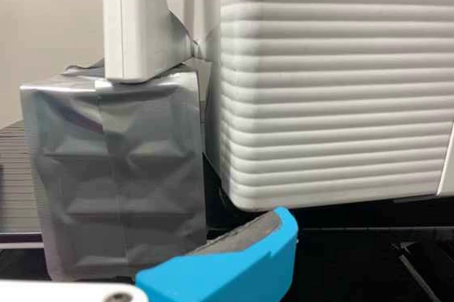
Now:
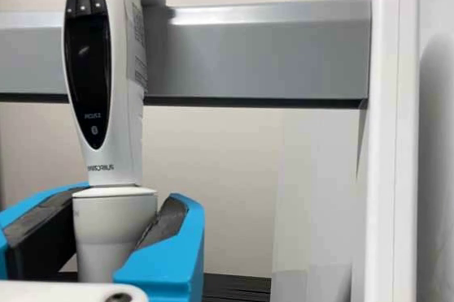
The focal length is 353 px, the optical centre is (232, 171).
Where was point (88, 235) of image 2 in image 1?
out of view
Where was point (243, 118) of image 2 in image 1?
out of view
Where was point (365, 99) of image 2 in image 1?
out of view
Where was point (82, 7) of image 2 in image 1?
out of view
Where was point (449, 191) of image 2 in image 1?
out of view
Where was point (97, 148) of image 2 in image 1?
out of view
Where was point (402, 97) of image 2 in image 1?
out of view
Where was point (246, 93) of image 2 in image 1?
out of view
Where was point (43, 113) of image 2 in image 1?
out of view
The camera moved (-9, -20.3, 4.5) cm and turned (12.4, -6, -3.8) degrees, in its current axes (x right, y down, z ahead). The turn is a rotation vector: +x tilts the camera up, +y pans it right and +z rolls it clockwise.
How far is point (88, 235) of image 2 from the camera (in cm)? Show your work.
Same point in image 1: out of view, so can't triangulate
Depth: about 11.1 cm
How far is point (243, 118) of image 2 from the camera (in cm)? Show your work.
Same point in image 1: out of view, so can't triangulate
Depth: about 81.1 cm
